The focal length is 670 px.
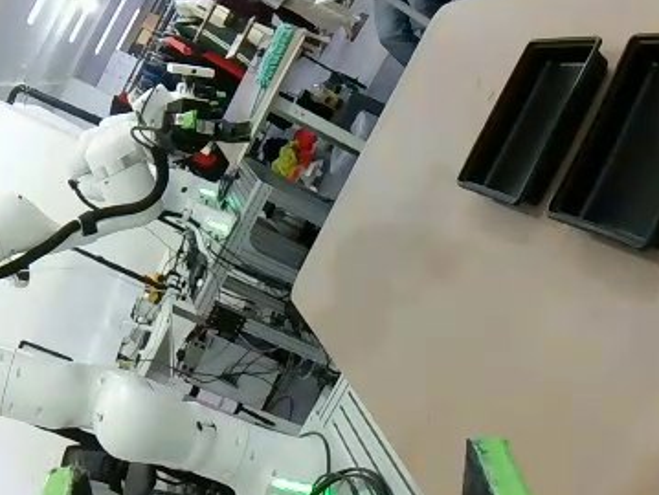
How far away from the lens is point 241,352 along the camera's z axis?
3385 mm

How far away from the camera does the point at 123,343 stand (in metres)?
2.614

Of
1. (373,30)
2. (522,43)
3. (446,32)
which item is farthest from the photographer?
(373,30)

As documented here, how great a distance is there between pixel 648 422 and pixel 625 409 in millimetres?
26

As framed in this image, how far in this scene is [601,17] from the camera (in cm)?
65.8

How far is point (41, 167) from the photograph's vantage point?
12.480 ft

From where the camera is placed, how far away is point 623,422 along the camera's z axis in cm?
42.1

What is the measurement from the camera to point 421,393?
675 millimetres

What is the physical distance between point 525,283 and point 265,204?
7.531ft

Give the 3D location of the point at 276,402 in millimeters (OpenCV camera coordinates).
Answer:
(-272, 793, 3339)

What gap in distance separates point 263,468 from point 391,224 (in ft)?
1.442

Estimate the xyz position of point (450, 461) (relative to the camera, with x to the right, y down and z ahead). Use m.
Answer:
(0.111, 0.193, 0.577)

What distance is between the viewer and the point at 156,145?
3.434 ft

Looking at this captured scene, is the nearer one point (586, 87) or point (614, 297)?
point (614, 297)

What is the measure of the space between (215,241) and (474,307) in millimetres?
2095

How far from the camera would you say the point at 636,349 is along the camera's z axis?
44.1cm

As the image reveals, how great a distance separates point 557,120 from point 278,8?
4.715m

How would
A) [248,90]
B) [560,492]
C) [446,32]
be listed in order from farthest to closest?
[248,90] → [446,32] → [560,492]

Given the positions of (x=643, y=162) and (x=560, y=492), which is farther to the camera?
(x=643, y=162)

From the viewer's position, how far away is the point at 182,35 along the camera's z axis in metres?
3.903

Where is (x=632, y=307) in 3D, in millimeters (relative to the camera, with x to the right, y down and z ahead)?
(227, 42, 463)

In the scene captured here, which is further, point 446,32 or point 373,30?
point 373,30

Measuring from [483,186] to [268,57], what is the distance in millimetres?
1927
